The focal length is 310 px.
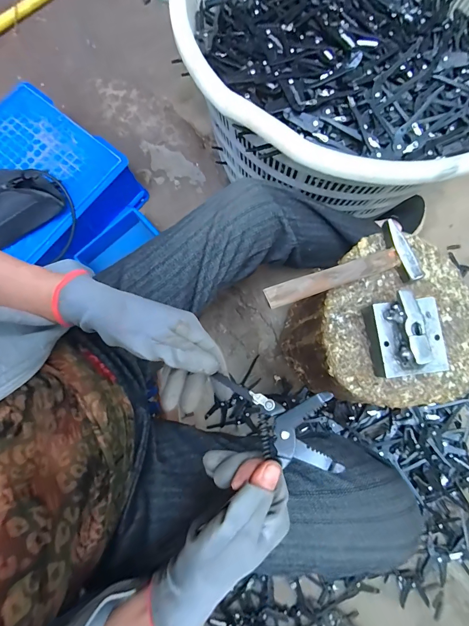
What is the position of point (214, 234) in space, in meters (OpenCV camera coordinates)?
(-0.029, -0.113, 0.446)

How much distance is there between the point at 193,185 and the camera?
834 millimetres

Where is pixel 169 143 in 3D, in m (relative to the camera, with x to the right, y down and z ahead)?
(-0.176, -0.460, 0.845)

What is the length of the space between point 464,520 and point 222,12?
1.113 metres

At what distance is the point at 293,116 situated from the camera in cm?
46.4

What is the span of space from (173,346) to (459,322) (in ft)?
1.309

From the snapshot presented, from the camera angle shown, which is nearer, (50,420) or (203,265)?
(50,420)

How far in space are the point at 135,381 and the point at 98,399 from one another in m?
0.087

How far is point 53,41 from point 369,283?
1166 mm

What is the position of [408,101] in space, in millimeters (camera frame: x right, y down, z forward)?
(284, -345, 509)

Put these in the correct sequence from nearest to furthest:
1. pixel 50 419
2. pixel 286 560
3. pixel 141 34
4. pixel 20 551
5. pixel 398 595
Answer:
pixel 20 551
pixel 50 419
pixel 286 560
pixel 398 595
pixel 141 34

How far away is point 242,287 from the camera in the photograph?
759 millimetres

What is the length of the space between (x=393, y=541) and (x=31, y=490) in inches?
12.39

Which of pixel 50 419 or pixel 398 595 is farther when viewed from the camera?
pixel 398 595

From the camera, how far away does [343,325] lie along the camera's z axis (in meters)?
0.421

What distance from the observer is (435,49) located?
55.4 centimetres

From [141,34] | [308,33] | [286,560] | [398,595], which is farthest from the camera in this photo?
[141,34]

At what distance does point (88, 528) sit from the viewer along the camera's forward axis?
0.286 metres

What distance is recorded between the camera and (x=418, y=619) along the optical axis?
2.066 feet

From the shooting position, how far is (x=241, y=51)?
0.506 meters

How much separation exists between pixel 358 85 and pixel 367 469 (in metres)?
0.541

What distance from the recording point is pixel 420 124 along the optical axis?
0.505 metres

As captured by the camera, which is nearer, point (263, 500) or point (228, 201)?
point (263, 500)
